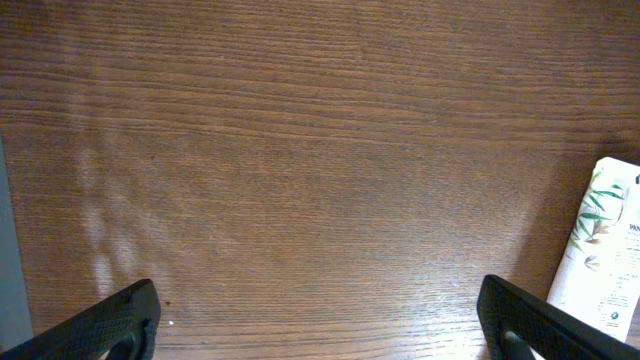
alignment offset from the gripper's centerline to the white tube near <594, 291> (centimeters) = right: 19.3, then down: 9.7
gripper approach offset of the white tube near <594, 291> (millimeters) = 99
